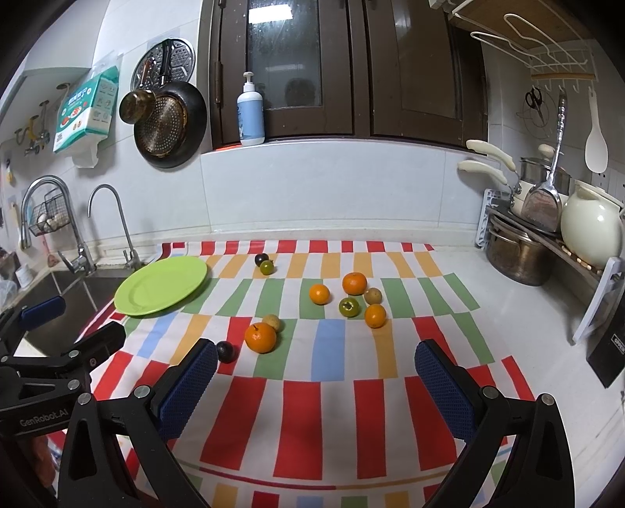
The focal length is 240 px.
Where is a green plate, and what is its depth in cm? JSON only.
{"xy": [166, 281], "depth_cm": 44.8}
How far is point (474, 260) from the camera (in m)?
0.499
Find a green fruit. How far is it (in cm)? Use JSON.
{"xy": [348, 306], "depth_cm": 34.6}
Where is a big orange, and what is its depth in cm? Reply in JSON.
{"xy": [354, 283], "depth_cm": 39.0}
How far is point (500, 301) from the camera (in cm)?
35.8
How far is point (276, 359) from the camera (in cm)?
28.5
